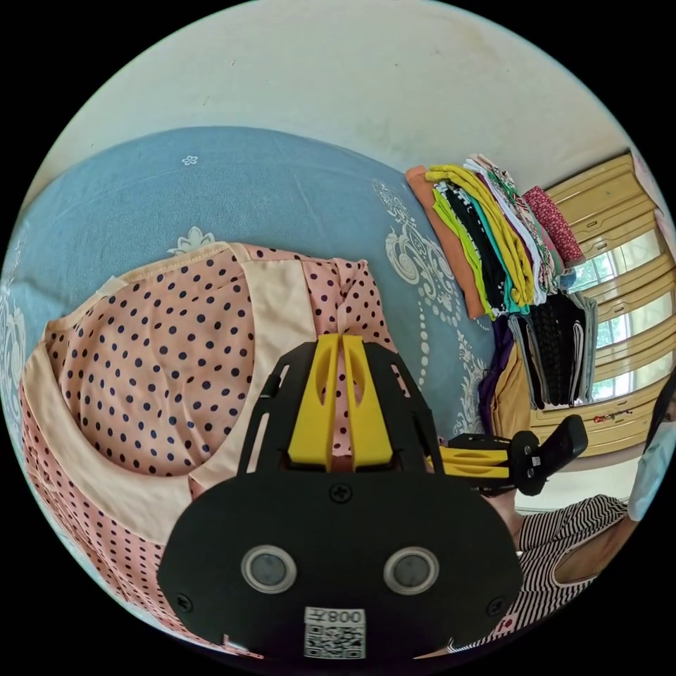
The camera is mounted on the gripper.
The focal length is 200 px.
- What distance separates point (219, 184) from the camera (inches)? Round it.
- Roughly 7 in
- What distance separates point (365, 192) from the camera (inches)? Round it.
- Roughly 14 in
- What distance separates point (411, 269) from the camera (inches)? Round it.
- Roughly 14 in
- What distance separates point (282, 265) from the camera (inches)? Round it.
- Roughly 8 in
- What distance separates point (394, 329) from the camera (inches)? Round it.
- Roughly 12 in
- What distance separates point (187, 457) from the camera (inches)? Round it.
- Roughly 5 in
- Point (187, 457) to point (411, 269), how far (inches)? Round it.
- Roughly 17 in
